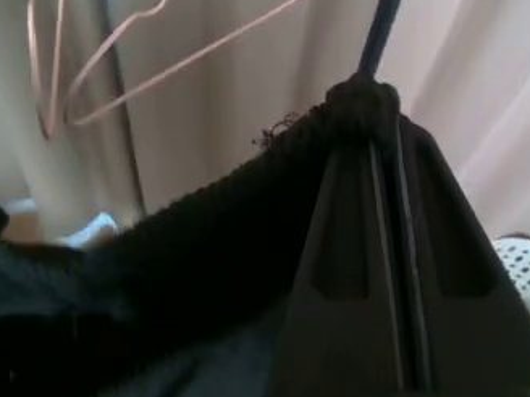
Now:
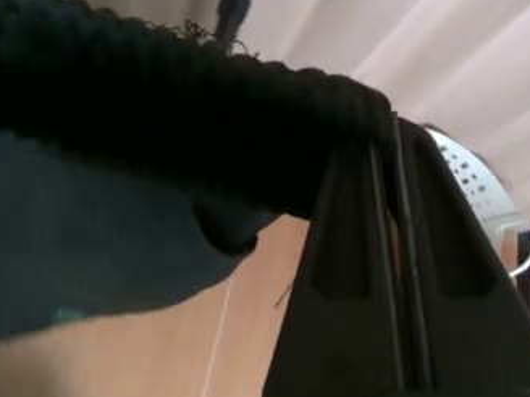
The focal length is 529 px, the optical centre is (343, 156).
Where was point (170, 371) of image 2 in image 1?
out of view
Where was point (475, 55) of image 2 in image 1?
out of view
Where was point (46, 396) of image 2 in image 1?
out of view
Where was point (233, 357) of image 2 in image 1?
out of view
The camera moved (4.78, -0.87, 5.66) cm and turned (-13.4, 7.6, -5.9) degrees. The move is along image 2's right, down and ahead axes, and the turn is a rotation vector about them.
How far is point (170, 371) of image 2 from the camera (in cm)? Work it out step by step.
Match in image 1: out of view, so can't triangulate
Estimated depth ~ 115.5 cm
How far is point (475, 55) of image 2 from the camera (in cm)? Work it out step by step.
Match in image 1: out of view, so can't triangulate
Estimated depth ~ 94.4 cm
